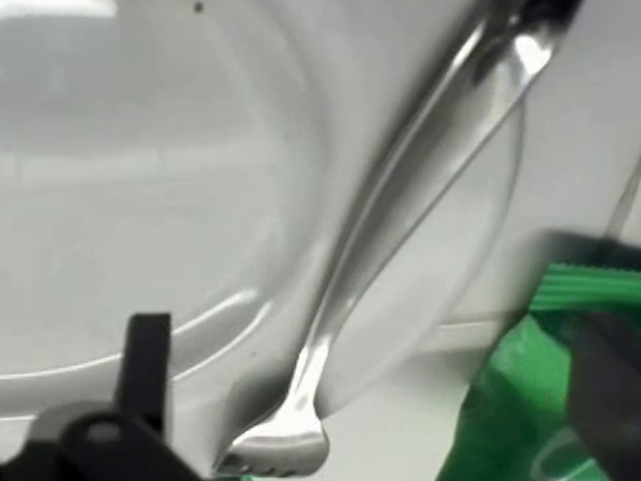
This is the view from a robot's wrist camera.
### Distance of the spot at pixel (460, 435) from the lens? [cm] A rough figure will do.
26 cm

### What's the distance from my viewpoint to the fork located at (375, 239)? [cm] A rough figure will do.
19 cm

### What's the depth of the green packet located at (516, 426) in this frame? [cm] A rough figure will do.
25 cm

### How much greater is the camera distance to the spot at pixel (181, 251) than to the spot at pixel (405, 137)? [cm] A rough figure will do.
3 cm

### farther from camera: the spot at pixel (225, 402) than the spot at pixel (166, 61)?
yes

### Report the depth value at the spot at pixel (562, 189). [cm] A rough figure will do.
22 cm

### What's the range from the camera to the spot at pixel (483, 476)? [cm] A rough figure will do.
25 cm

